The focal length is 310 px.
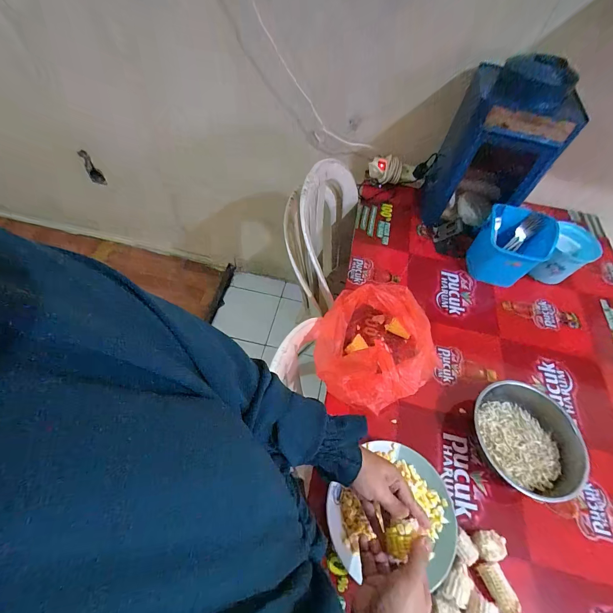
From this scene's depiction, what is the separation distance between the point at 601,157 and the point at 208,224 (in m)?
1.587

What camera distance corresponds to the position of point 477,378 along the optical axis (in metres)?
0.681

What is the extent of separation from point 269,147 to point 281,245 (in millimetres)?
457

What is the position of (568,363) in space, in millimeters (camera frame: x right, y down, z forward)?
(622, 136, 731)

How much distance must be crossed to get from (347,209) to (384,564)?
34.87 inches

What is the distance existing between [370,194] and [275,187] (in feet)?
1.772

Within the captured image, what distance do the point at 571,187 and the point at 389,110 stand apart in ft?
2.800

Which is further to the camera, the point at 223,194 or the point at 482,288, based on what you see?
the point at 223,194

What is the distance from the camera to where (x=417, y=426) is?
2.013 ft

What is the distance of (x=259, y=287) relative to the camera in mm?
1648

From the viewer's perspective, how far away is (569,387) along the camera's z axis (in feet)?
2.259

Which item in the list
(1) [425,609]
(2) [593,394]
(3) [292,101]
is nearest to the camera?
(1) [425,609]

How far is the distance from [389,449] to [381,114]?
86.6 centimetres

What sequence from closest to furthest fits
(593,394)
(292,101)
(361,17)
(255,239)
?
(361,17), (593,394), (292,101), (255,239)

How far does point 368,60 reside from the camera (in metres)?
0.759

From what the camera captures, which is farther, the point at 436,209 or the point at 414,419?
the point at 436,209

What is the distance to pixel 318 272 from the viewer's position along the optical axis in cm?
74.2

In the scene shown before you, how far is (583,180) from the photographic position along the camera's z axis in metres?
1.161

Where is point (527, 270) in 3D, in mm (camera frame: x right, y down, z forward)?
(554, -91, 772)

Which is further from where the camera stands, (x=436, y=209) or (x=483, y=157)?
(x=436, y=209)

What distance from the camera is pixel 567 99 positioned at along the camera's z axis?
64.9cm

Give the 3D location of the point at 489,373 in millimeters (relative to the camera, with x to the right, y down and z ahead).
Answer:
(417, 152, 701)

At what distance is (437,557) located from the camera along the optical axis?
0.474m
